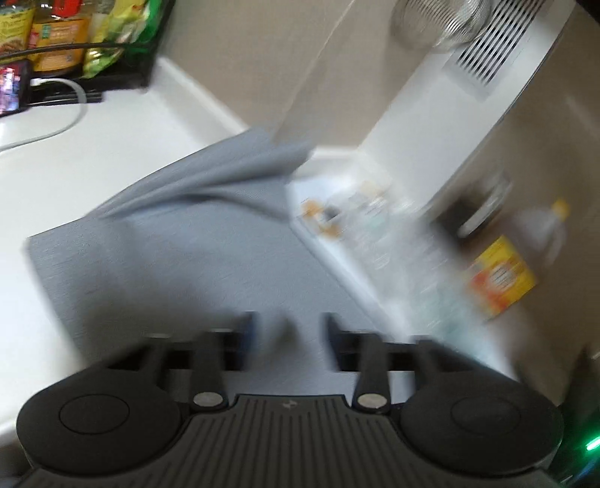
Depth order question: does the spot at pixel column 302, row 380 come after the spot at pixel column 273, row 146 going away from the camera?
no
Quick one: depth of the spot at pixel column 485, row 98?
Approximately 0.28 m.
Which of the spot at pixel column 411, row 166 and the spot at pixel column 361, row 101 is at the front, depth-wise?
Going with the spot at pixel column 361, row 101.
Estimate how far from the lens the spot at pixel column 476, row 280 is.
It's 0.41 m away.
